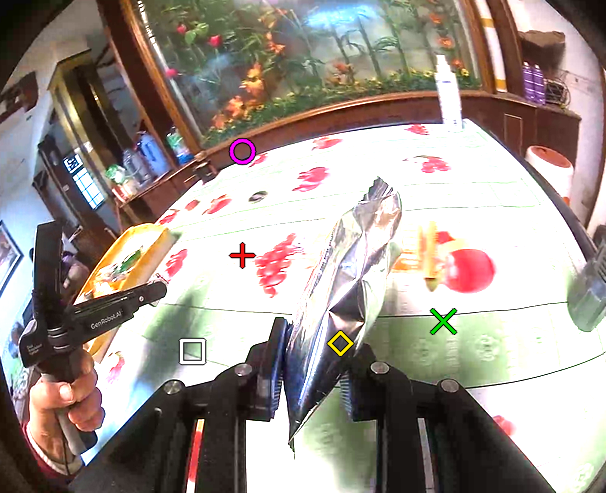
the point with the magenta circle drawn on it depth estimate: 131.7 centimetres
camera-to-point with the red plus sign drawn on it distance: 29.9 centimetres
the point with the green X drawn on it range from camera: 14.7 centimetres
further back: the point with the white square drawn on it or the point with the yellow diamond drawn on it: The point with the white square drawn on it
